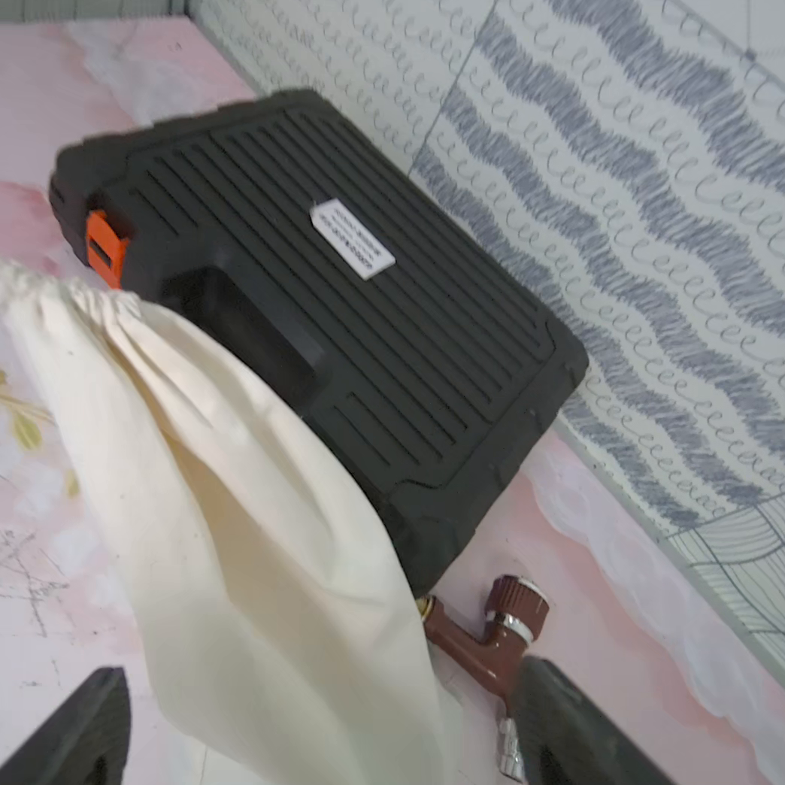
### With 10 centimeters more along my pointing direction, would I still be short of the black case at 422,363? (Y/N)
Y

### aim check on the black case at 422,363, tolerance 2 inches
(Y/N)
N

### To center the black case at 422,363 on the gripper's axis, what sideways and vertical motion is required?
7.1 centimeters right, 4.7 centimeters down

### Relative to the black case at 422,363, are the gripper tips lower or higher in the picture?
lower

